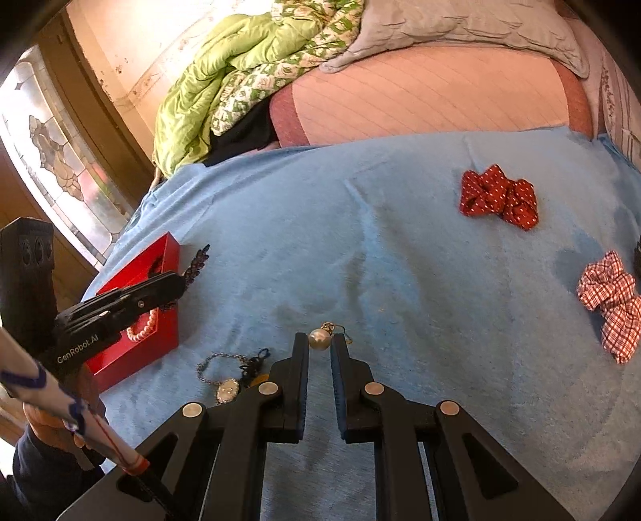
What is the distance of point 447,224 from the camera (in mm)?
220

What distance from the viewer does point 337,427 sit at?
14.4 cm

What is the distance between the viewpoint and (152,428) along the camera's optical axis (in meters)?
0.180

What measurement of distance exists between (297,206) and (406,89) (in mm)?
337

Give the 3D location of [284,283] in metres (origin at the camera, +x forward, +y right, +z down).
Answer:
(0.250, -0.032, 0.007)

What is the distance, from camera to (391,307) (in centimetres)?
18.8

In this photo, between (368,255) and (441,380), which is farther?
(368,255)

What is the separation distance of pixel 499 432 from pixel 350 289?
0.554 ft

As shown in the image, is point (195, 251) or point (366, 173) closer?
point (366, 173)

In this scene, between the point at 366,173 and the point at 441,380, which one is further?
the point at 366,173

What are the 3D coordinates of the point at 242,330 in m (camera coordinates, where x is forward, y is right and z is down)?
(0.230, -0.072, 0.053)

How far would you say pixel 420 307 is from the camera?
0.178 metres

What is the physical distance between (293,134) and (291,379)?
0.575 m

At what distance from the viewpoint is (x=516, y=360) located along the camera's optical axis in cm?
12.1

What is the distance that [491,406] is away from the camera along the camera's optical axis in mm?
111

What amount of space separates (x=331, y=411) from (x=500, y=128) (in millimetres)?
557

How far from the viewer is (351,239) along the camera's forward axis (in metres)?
0.256

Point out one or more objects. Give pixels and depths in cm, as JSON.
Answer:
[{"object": "pearl earring", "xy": [319, 339], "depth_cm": 12.4}]
